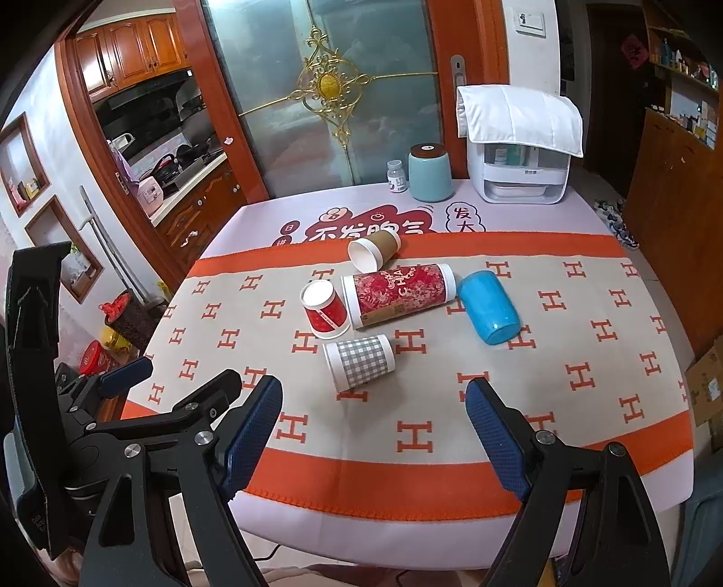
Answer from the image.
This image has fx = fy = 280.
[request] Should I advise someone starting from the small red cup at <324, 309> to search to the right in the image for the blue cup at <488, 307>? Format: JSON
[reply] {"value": "yes"}
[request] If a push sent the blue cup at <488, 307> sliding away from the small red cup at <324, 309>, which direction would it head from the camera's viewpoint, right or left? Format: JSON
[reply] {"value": "right"}
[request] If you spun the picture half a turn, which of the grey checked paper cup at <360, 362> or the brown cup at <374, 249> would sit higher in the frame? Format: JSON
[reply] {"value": "the grey checked paper cup"}
